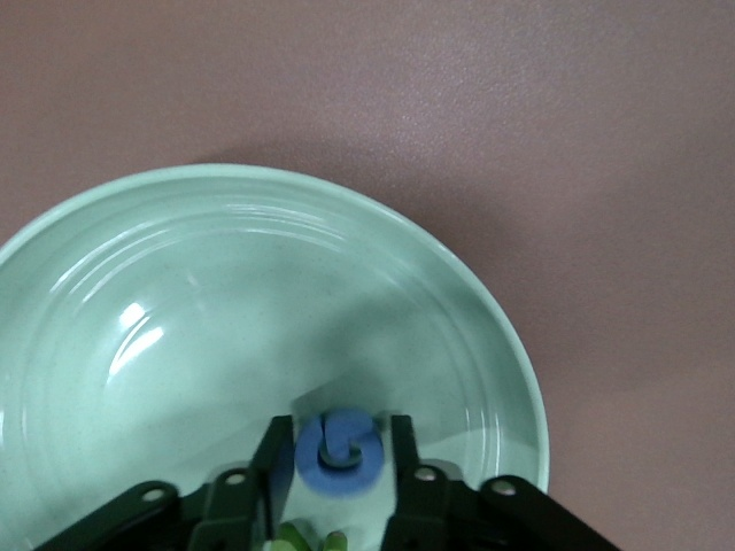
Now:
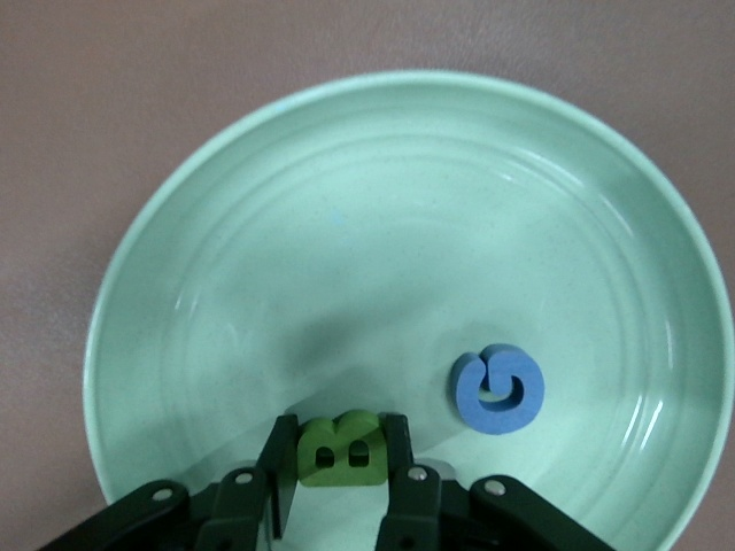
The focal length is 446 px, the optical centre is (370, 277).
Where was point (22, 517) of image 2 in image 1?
out of view
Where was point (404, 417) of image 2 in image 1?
on the gripper
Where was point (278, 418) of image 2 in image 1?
on the gripper
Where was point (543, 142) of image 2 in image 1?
[367, 218]
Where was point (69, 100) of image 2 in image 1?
out of view
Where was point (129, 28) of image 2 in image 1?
out of view
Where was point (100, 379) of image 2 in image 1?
out of view
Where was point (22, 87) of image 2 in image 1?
out of view
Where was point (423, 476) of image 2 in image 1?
on the gripper
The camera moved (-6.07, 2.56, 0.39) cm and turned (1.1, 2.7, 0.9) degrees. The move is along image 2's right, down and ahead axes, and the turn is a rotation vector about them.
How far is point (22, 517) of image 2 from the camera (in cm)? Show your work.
Match in image 1: out of view, so can't triangulate
Depth by eye ≈ 16.6 cm
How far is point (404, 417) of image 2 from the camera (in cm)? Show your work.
Match in image 1: it moves with the camera, so can't triangulate
Depth by eye ≈ 15.3 cm
